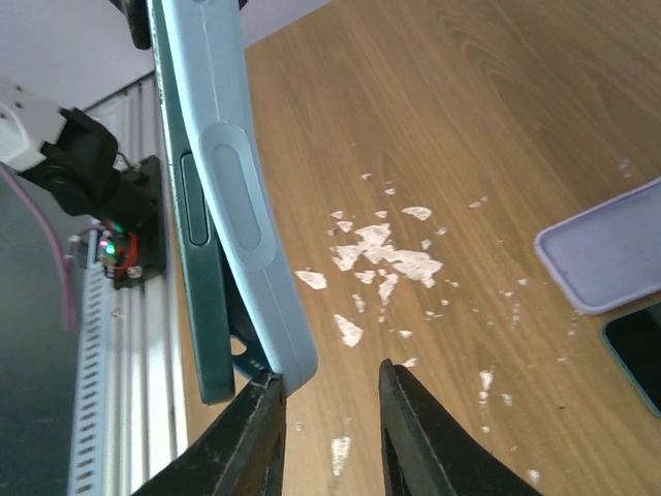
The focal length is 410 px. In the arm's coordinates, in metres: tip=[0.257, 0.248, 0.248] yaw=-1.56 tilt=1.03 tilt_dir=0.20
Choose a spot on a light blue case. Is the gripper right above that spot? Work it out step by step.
Light blue case: pixel (248, 227)
Spot straight below the gripper: (334, 388)
Offset right in the image: about -0.004 m
Offset up in the image: about 0.021 m
Image right, in the arm's axes = (cos(yaw), sin(yaw)) = (cos(-1.56), sin(-1.56)) = (0.011, -1.000)
Image up, in the arm's axes = (-sin(yaw), cos(yaw)) = (1.000, 0.011)
Move = offset right * image right + offset up * image up = -0.004 * (0.011, -1.000) + 0.021 * (1.000, 0.011) = (0.021, 0.004) m
Goal = tip + move = (0.257, 0.248) + (0.021, 0.004) = (0.278, 0.252) m
Length of the move = sqrt(0.021^2 + 0.004^2) = 0.021 m
Lined up (within 0.02 m)? 0.021 >= 0.02, so no
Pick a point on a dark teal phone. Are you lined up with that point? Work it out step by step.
Dark teal phone: pixel (196, 268)
Spot straight below the gripper: (334, 388)
Offset right in the image: about -0.014 m
Offset up in the image: about 0.014 m
Image right, in the arm's axes = (cos(yaw), sin(yaw)) = (cos(-1.56), sin(-1.56)) = (0.011, -1.000)
Image up, in the arm's axes = (-sin(yaw), cos(yaw)) = (1.000, 0.011)
Move = offset right * image right + offset up * image up = -0.014 * (0.011, -1.000) + 0.014 * (1.000, 0.011) = (0.014, 0.014) m
Goal = tip + move = (0.257, 0.248) + (0.014, 0.014) = (0.271, 0.262) m
Length of the move = sqrt(0.014^2 + 0.014^2) = 0.01980 m
Lined up (within 0.02 m)? 0.01980 < 0.02, so yes
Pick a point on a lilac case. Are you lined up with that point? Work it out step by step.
Lilac case: pixel (609, 253)
Spot straight below the gripper: (334, 388)
Offset right in the image: about 0.150 m
Offset up in the image: about 0.132 m
Image right, in the arm's axes = (cos(yaw), sin(yaw)) = (cos(-1.56), sin(-1.56)) = (0.011, -1.000)
Image up, in the arm's axes = (-sin(yaw), cos(yaw)) = (1.000, 0.011)
Move = offset right * image right + offset up * image up = 0.150 * (0.011, -1.000) + 0.132 * (1.000, 0.011) = (0.134, -0.149) m
Goal = tip + move = (0.257, 0.248) + (0.134, -0.149) = (0.391, 0.099) m
Length of the move = sqrt(0.134^2 + (-0.149)^2) = 0.200 m
Lined up (within 0.02 m)? 0.200 >= 0.02, so no
